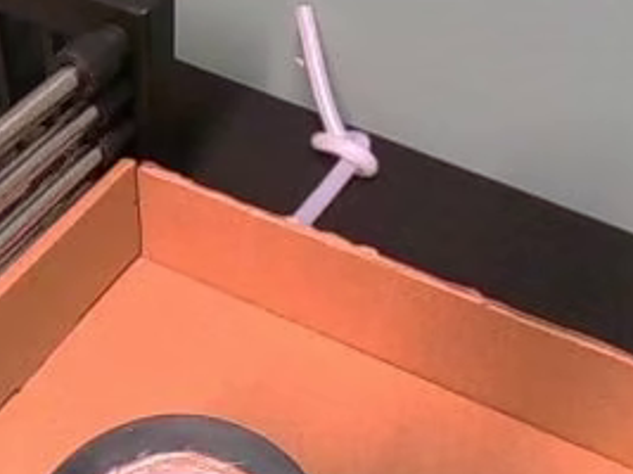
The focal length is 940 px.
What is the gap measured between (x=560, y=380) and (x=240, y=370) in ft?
0.305

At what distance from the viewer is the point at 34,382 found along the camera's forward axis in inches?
10.73

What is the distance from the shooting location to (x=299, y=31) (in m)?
0.368

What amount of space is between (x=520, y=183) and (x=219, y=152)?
117 mm

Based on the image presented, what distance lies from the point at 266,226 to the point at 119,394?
6.6 centimetres

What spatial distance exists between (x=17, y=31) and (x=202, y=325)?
0.390 ft

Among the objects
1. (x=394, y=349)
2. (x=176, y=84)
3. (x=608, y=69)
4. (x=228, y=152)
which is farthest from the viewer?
(x=176, y=84)

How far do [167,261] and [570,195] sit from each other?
0.154 m

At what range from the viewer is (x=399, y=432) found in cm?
27.1

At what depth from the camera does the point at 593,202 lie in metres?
0.352

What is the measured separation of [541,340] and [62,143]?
144mm

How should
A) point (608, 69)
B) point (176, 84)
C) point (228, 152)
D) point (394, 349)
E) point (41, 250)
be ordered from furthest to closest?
point (176, 84) > point (228, 152) > point (608, 69) > point (394, 349) > point (41, 250)

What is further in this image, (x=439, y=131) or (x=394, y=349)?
(x=439, y=131)

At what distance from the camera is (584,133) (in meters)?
0.338

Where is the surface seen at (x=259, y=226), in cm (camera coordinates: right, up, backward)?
(-1.7, 0.3, -28.1)

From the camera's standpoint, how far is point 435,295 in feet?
0.869

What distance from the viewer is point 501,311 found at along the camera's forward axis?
0.258m

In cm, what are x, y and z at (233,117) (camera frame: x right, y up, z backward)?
(-3.4, 4.8, -37.8)

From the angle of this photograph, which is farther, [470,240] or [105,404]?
[470,240]

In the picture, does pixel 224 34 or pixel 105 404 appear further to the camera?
pixel 224 34

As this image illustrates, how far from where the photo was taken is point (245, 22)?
0.382 metres

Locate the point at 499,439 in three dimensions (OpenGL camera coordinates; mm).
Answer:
(53, -59, -273)

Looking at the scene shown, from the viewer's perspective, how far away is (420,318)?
0.892ft
